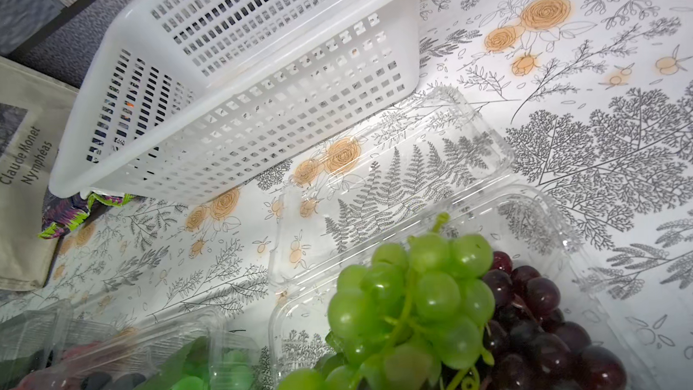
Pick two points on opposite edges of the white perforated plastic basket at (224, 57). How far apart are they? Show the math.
Real span ~ 33.2 cm
Edge pixels: (81, 87), (414, 87)
Apparent span = 414 - 81 = 333 px
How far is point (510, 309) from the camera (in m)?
0.151
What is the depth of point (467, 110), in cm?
24.5
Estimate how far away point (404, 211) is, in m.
0.231
